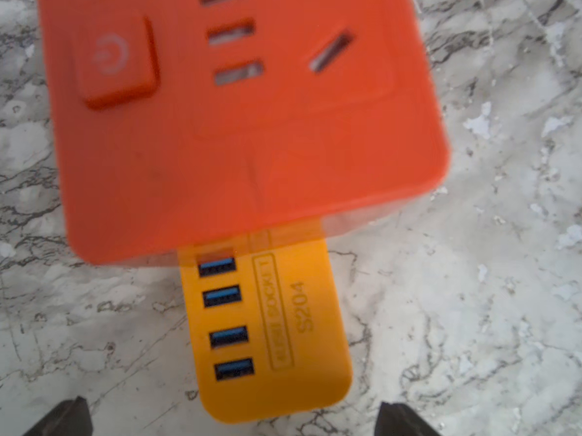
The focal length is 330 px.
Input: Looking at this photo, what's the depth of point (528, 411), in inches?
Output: 5.5 in
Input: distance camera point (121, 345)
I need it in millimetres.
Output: 126 mm
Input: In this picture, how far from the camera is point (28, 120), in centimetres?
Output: 13.7 cm
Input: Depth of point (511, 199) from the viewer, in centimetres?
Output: 15.2 cm
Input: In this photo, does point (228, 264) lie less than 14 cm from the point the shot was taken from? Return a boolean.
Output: true
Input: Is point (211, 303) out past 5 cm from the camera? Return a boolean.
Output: true
